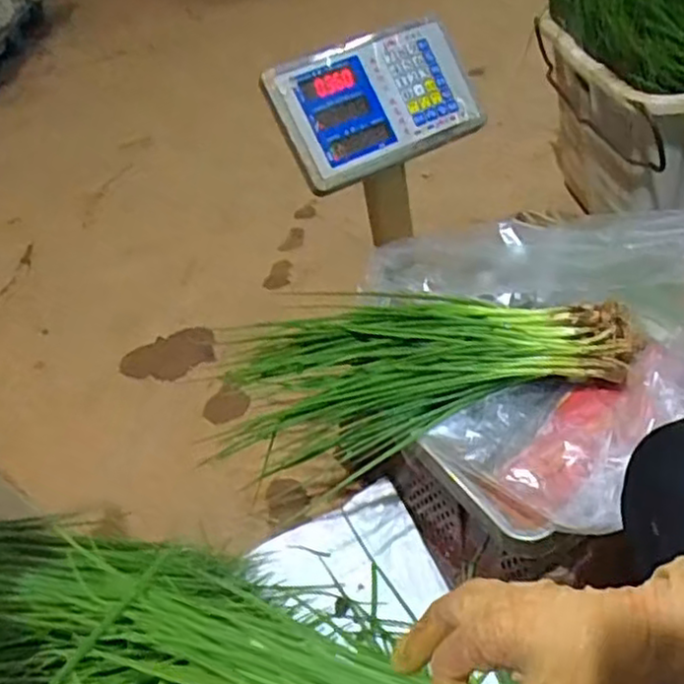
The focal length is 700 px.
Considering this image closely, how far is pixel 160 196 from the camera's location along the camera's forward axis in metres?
1.838

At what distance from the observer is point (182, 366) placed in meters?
1.263

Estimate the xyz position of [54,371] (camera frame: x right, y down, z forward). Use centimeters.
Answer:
(-52.7, 5.2, 133.6)

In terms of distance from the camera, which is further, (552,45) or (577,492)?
(552,45)

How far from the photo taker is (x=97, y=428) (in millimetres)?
1222

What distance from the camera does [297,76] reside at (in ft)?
2.540

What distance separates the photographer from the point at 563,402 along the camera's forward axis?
71.6 cm

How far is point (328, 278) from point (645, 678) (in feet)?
3.822

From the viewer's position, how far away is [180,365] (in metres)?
1.268

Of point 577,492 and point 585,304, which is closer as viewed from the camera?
point 577,492

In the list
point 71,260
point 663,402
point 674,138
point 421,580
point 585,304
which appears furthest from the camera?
point 71,260

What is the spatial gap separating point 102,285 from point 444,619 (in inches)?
50.88

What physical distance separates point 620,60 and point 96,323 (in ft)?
3.435

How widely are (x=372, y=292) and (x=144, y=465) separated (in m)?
0.499

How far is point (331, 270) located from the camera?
56.79 inches

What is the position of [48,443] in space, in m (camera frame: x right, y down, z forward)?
(-0.490, 0.168, 1.223)

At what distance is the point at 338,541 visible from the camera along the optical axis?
0.926 metres

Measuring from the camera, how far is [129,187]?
1847 mm

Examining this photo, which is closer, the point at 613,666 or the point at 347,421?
the point at 613,666

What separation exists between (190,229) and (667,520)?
4.737 feet

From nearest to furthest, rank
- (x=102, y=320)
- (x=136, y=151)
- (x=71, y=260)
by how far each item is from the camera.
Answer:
(x=102, y=320)
(x=71, y=260)
(x=136, y=151)

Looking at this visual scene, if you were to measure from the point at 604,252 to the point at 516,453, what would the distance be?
8.45 inches

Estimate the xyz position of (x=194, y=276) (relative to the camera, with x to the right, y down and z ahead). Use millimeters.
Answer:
(-306, -138, 1483)
